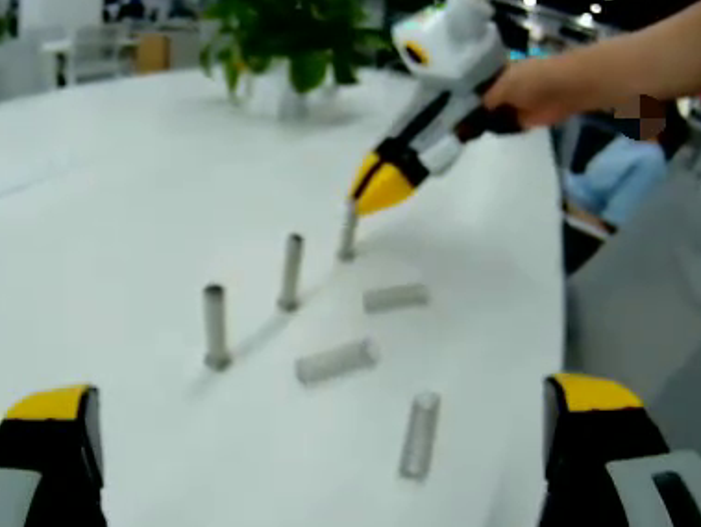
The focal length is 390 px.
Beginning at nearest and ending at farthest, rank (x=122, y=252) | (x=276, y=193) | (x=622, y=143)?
(x=122, y=252) < (x=276, y=193) < (x=622, y=143)

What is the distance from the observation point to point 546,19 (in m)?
4.47

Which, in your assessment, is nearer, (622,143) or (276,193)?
(276,193)

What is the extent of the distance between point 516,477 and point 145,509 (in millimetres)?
193

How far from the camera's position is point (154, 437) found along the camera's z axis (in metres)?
0.17

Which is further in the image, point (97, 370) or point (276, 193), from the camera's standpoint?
point (276, 193)

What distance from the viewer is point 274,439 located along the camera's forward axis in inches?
7.64

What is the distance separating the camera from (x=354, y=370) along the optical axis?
0.804 ft

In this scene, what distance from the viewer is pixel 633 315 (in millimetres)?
264

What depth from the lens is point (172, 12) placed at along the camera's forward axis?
439.8 cm

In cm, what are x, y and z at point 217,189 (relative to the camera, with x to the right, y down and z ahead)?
(-15.1, -8.2, 42.3)

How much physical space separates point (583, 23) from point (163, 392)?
660.2 centimetres

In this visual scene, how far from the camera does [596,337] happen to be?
29.0 cm

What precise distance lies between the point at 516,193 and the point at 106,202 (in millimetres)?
574

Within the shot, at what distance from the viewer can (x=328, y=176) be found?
50.8 cm

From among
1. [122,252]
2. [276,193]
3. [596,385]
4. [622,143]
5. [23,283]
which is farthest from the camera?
[622,143]

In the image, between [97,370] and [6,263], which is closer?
[97,370]

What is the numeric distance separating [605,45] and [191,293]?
0.40m

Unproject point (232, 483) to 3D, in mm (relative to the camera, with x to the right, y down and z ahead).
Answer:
(-54, 111, 166)

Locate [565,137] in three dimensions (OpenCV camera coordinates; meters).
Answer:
(1.640, -0.877, 2.540)

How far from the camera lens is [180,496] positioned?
0.15 metres

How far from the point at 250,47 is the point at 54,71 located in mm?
2531

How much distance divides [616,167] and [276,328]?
1.13 meters
